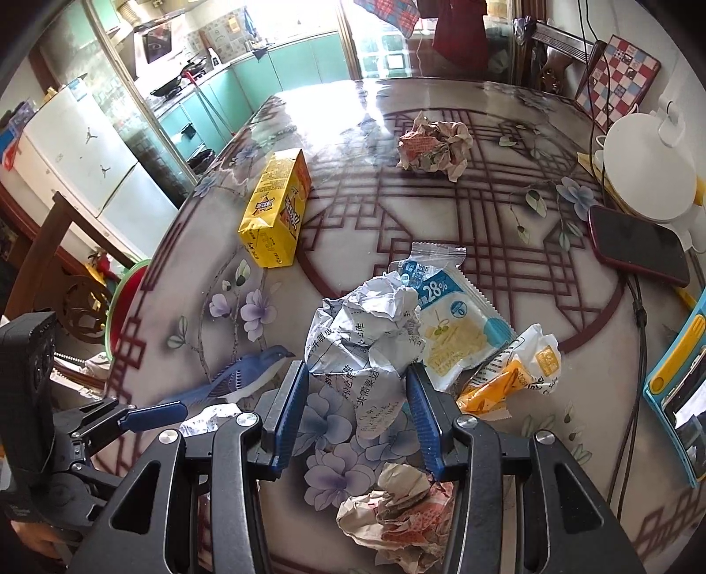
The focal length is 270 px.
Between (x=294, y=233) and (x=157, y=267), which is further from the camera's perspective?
(x=157, y=267)

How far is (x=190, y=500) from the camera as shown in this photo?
53mm

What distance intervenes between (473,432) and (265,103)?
2.565 ft

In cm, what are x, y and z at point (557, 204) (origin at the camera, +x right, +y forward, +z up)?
(24.0, 24.1, 11.0)

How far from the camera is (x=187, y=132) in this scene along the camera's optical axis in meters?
1.54

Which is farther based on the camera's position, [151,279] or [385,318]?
[151,279]

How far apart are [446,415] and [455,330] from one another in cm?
11.3

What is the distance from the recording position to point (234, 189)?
1.203 ft

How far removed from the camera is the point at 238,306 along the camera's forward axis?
261mm

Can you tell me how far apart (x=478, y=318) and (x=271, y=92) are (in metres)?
2.95

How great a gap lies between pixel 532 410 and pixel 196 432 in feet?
0.81

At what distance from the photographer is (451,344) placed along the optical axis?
18.5 centimetres

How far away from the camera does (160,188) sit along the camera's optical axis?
1525 mm

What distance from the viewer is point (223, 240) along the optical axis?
31.4 centimetres

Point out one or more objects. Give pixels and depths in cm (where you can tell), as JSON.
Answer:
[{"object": "red-green bin", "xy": [128, 296], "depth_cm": 48.6}, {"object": "orange wrapper", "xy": [512, 371], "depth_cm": 14.6}, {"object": "blue case", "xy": [679, 398]}, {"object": "blue-white snack wrapper", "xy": [450, 318], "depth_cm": 18.9}, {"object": "phone", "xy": [635, 247]}]

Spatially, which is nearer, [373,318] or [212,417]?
[373,318]

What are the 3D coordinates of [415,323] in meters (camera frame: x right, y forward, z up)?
(0.028, 0.120, -0.011)

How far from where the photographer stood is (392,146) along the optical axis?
336mm
